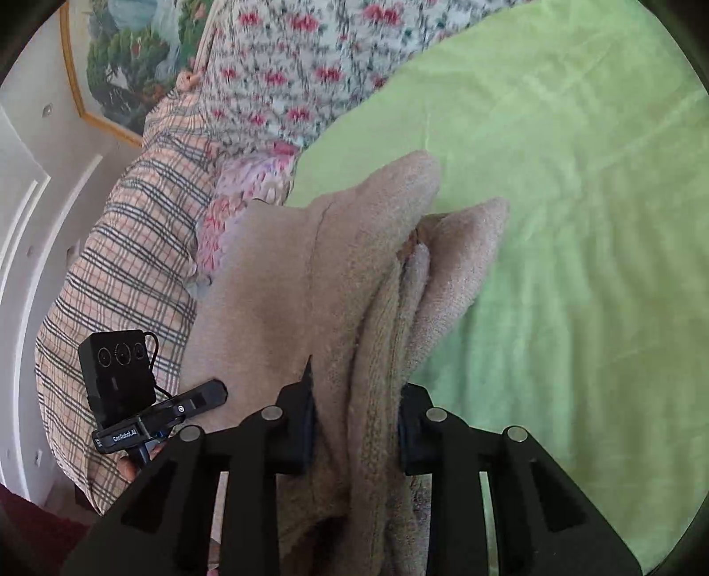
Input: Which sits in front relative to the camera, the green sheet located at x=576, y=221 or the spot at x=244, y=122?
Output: green sheet located at x=576, y=221
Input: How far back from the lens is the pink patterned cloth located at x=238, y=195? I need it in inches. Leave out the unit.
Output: 23.3
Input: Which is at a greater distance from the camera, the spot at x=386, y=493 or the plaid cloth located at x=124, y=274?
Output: plaid cloth located at x=124, y=274
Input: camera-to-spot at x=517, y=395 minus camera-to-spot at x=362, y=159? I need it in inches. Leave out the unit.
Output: -9.3
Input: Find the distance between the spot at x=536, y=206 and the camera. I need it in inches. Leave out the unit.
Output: 5.6
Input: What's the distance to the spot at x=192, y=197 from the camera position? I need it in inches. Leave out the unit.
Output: 24.4
